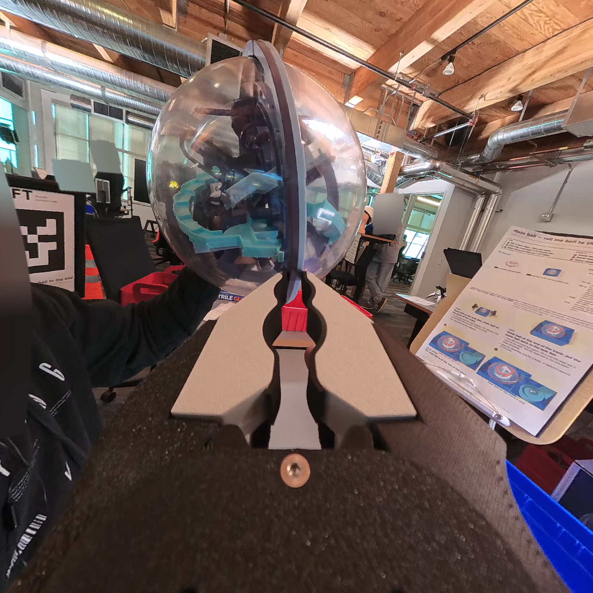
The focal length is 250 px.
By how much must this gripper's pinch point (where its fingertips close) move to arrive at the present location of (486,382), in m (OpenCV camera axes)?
(0.427, 0.208, 0.407)

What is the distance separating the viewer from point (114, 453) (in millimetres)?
56

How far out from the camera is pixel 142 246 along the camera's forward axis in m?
1.348

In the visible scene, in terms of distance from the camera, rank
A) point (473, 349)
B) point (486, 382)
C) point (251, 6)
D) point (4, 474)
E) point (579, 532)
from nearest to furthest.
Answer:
point (4, 474), point (579, 532), point (486, 382), point (473, 349), point (251, 6)

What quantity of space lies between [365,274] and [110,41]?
13.660ft

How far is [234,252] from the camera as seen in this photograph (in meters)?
0.149

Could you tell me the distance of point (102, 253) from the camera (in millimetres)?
1032

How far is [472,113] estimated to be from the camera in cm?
333.0

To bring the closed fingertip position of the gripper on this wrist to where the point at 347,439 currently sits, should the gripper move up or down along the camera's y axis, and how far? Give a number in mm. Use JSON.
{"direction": "down", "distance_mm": 48}

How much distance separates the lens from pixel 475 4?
6.420ft

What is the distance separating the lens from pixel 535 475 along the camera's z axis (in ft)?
4.529

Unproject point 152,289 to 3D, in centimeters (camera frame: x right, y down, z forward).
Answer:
(-62.6, -3.2, 108.1)

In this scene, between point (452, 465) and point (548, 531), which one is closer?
point (452, 465)

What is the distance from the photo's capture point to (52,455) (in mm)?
290

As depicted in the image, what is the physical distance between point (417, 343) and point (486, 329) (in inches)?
6.73

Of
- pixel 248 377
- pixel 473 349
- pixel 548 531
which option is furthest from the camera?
pixel 473 349

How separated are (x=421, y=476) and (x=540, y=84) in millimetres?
4253

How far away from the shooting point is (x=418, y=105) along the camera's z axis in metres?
4.118

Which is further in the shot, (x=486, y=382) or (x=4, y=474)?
(x=486, y=382)

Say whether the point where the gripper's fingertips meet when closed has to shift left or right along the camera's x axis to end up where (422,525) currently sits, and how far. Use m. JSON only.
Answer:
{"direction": "right", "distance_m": 0.022}

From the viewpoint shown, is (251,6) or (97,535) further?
(251,6)

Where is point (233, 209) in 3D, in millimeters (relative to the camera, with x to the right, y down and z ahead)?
(-35, -49, 138)

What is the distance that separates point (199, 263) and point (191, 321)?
0.321 m

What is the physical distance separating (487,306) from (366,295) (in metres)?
4.453

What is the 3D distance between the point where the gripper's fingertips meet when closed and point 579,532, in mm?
621

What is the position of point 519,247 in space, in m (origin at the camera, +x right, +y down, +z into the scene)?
(0.577, -0.126, 0.645)

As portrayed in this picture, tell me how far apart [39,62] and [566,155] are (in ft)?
26.997
